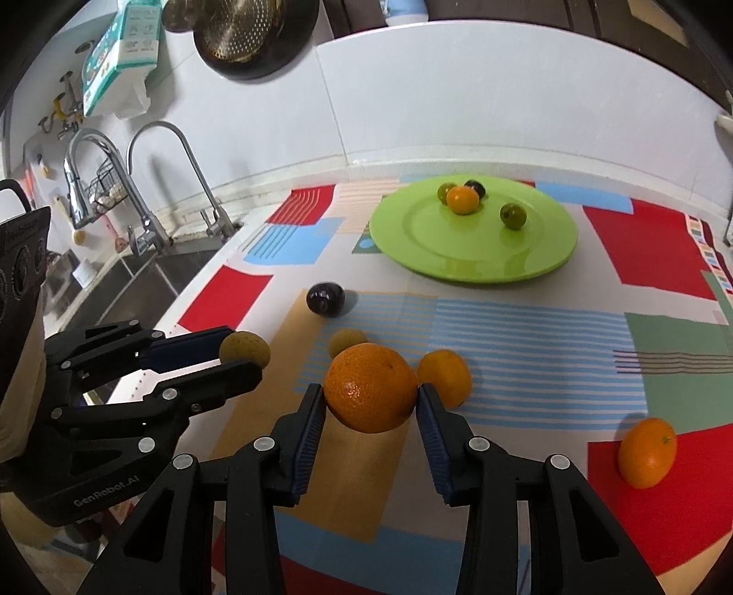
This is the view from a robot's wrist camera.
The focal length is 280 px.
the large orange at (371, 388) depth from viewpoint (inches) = 4
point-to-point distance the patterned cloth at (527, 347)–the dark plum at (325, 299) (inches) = 6
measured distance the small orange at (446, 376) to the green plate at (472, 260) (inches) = 5
